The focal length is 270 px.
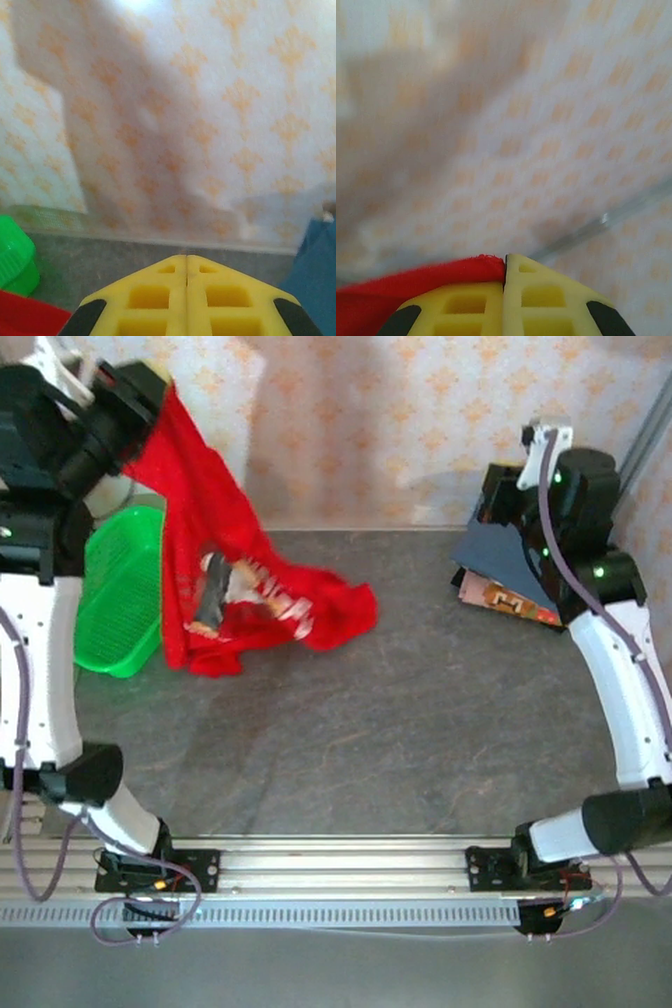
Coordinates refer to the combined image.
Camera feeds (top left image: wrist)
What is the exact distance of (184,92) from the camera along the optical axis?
1.420ft

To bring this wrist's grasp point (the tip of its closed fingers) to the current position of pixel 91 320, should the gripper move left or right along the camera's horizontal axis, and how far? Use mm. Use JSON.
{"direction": "left", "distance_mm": 23}

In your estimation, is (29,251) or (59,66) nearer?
(59,66)

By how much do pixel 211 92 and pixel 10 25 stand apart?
334 mm

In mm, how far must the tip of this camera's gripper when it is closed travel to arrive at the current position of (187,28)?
358

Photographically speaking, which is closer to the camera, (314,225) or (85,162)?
(314,225)

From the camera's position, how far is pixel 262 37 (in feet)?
1.149

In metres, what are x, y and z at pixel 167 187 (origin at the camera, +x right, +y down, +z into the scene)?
(0.000, 0.040, 0.579)

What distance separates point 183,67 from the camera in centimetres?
40.7

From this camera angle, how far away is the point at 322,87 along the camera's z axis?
14.40 inches

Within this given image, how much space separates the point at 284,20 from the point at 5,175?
0.703 metres

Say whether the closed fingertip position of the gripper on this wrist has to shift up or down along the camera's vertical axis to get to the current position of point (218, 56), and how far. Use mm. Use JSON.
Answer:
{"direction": "up", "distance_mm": 193}

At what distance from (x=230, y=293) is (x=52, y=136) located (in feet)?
1.897

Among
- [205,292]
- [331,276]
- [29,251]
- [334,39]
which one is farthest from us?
[29,251]

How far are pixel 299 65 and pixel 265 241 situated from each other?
383mm

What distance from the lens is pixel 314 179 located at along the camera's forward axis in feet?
1.520

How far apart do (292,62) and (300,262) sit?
28.4cm

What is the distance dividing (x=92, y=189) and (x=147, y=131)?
23.7 cm

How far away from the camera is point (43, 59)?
0.470 meters

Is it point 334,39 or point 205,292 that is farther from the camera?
point 334,39

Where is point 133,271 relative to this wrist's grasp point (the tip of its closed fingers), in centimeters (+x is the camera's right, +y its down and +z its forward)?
(-8.4, 19.7, 52.8)

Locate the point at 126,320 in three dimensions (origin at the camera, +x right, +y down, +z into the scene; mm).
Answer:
(-9, 32, 59)

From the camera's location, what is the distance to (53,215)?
30.38 inches

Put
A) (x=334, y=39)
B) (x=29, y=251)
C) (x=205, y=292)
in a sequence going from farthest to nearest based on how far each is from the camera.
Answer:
(x=29, y=251) → (x=334, y=39) → (x=205, y=292)

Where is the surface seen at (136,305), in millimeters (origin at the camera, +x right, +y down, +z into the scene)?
(-8, 36, 73)

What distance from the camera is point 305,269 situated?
0.377 metres

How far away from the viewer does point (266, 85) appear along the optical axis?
38.6 cm
